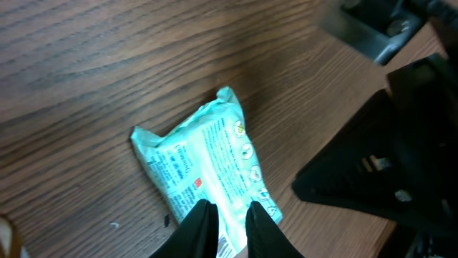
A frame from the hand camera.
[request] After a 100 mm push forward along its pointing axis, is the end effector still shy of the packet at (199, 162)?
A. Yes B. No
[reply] B
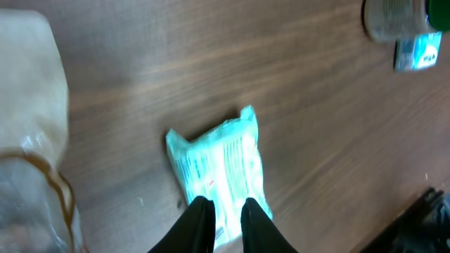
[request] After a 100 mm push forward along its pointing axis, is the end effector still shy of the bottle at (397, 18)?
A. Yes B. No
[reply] A
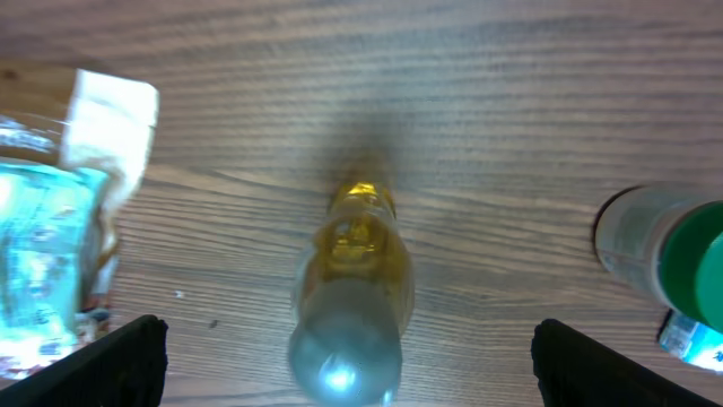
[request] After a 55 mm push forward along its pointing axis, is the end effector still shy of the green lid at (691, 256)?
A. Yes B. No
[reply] A
